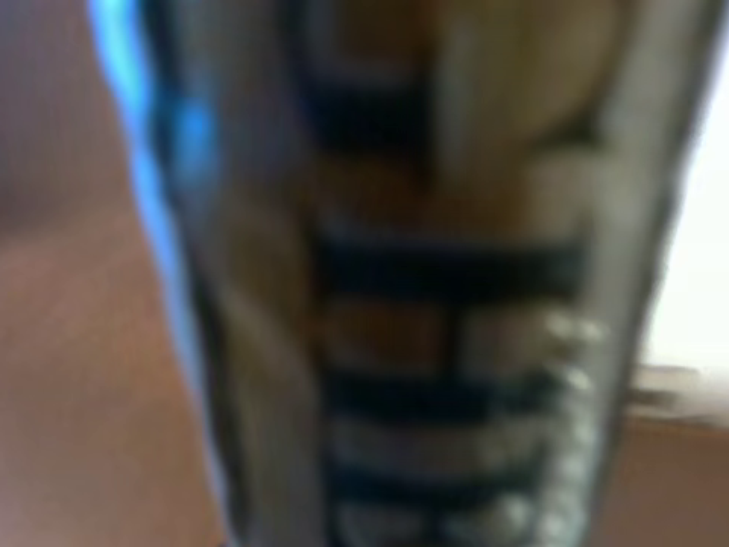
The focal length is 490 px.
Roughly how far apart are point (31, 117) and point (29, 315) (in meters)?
0.064

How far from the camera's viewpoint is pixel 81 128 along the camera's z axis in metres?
0.180

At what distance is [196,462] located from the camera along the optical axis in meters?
0.234

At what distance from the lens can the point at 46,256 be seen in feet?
0.558

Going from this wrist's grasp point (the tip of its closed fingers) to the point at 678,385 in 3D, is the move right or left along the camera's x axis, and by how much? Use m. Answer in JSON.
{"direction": "right", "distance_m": 0.311}

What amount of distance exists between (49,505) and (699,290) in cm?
38.7

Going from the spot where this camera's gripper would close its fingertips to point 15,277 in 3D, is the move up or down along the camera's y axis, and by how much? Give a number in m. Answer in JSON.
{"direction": "up", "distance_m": 0.033}

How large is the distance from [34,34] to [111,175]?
0.050 meters

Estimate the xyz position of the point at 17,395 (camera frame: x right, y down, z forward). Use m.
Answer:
(-0.111, 0.039, 0.163)

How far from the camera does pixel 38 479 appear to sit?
6.68 inches

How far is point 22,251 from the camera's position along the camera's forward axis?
163 mm

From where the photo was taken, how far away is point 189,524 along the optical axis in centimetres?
23.1

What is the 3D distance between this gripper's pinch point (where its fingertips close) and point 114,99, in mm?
171

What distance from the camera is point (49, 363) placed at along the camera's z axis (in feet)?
0.563

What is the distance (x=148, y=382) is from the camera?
208mm

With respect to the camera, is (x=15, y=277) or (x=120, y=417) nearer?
(x=15, y=277)

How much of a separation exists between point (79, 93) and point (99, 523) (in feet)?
0.520

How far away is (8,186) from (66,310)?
4.5 cm

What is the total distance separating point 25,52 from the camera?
16.2 centimetres

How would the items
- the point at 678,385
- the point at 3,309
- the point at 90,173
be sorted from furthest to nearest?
the point at 678,385, the point at 90,173, the point at 3,309

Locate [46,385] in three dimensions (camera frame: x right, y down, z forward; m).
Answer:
(-0.107, 0.038, 0.171)

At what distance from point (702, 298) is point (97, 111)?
384 millimetres

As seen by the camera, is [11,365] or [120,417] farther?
[120,417]

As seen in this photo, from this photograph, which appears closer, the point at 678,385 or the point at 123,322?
the point at 123,322

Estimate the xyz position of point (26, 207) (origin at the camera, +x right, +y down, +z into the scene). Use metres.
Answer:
(-0.109, -0.021, 0.164)

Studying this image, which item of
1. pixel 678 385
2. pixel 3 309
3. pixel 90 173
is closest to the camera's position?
pixel 3 309

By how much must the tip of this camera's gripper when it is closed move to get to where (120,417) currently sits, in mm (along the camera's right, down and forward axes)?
(-100, 22, 103)
